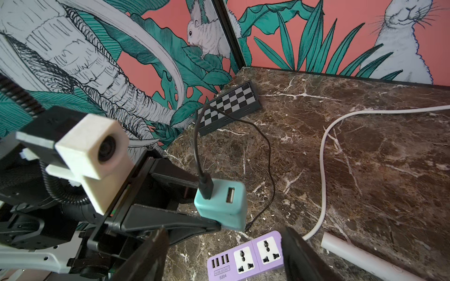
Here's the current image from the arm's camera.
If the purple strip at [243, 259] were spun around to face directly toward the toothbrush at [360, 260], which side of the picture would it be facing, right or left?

right

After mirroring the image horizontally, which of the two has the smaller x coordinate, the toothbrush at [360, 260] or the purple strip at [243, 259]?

the toothbrush

